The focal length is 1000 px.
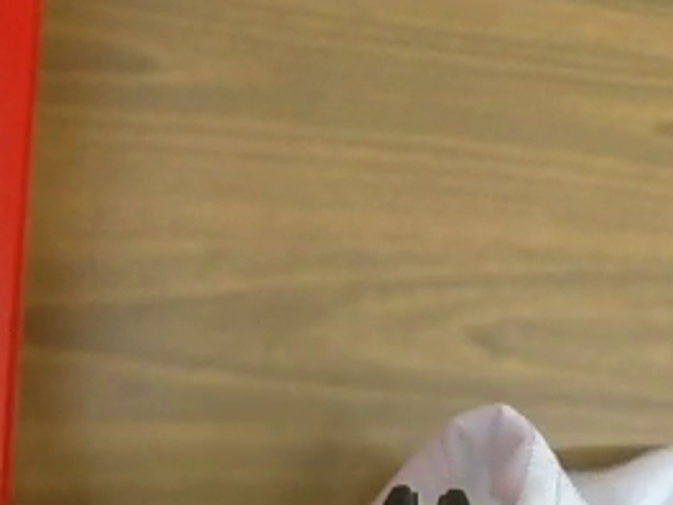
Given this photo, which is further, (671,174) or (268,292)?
(671,174)

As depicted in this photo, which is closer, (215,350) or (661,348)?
(215,350)

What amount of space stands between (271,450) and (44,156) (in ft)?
0.307

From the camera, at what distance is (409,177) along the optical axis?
0.939 ft

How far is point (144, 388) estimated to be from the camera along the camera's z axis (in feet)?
0.845

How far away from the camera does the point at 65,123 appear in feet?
0.890

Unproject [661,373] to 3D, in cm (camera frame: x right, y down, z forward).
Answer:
(9.6, 3.5, 28.6)

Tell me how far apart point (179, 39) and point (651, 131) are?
0.462ft

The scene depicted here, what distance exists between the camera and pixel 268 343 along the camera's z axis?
267mm

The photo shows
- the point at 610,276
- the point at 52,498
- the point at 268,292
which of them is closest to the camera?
the point at 52,498

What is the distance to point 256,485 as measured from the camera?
25.6cm

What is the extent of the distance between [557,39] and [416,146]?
2.32 inches

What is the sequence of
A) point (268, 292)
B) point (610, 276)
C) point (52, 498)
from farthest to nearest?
point (610, 276)
point (268, 292)
point (52, 498)

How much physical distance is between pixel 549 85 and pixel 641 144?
1.33 inches

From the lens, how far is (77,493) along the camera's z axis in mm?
248

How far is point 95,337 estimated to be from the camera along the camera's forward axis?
25.9 centimetres

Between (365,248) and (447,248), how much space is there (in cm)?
2.4

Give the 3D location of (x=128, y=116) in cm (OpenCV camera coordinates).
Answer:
(-5.3, -3.4, 27.5)

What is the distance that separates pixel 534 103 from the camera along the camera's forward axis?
300mm

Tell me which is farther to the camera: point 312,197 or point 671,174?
point 671,174

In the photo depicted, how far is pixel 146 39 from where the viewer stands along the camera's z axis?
0.281m

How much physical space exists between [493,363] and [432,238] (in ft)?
0.128

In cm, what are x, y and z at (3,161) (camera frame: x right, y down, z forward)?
(-5.8, -1.5, 18.8)
